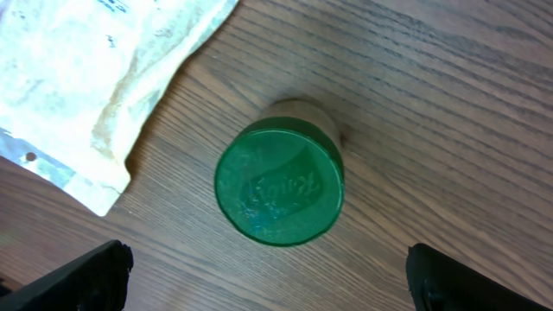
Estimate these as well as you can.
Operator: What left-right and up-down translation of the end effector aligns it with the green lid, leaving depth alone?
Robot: Right: 2 millimetres, up: 6 millimetres
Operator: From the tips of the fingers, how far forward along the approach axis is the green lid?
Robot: 48 millimetres
